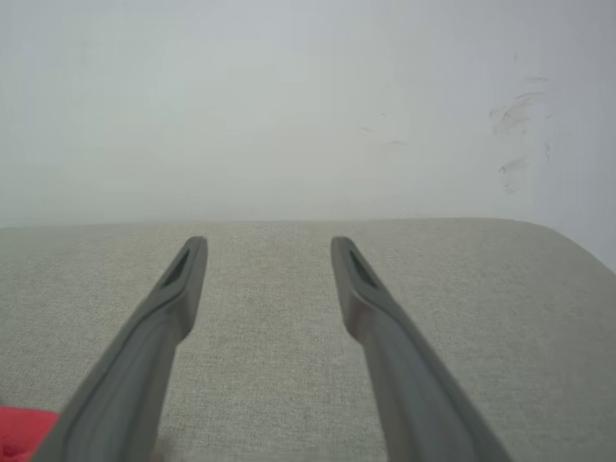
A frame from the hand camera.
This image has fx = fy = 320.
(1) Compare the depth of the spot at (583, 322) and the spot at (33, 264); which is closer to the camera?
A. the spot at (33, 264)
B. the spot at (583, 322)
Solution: B
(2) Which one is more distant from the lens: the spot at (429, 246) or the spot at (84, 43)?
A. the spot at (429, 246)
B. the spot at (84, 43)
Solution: B
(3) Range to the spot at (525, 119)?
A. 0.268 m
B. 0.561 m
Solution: B
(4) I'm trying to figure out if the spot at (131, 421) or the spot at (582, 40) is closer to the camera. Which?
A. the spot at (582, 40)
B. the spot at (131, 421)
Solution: B
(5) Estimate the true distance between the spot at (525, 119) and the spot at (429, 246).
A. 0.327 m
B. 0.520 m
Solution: A
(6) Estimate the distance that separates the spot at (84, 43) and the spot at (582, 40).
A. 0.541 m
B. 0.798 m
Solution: B
